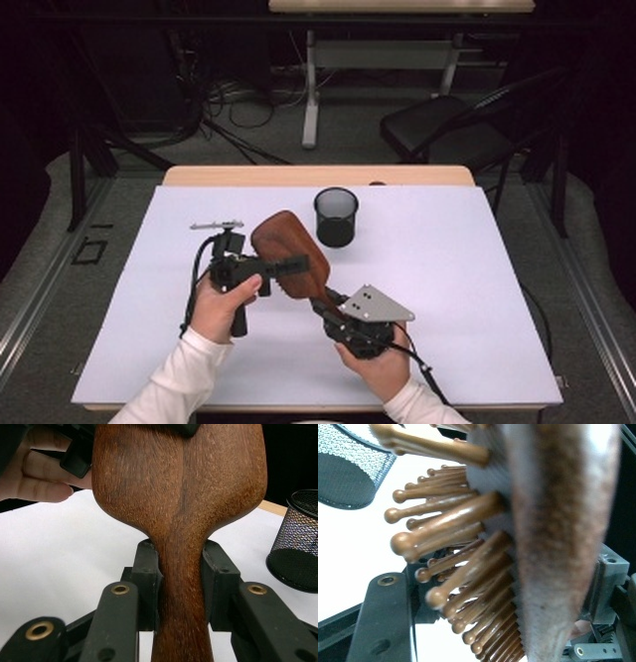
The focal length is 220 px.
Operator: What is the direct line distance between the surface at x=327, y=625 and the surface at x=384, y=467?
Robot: 20.7 centimeters.
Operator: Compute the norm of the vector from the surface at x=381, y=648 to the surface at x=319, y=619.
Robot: 18.1 centimeters.
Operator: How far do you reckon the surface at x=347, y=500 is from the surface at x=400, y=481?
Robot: 11.2 centimeters.
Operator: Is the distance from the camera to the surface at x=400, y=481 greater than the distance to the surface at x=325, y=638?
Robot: Yes.
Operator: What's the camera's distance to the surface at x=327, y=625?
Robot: 6.8 centimeters.
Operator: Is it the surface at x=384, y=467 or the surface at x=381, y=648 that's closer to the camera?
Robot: The surface at x=381, y=648.
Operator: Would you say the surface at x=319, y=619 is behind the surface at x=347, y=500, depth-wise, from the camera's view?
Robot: No.
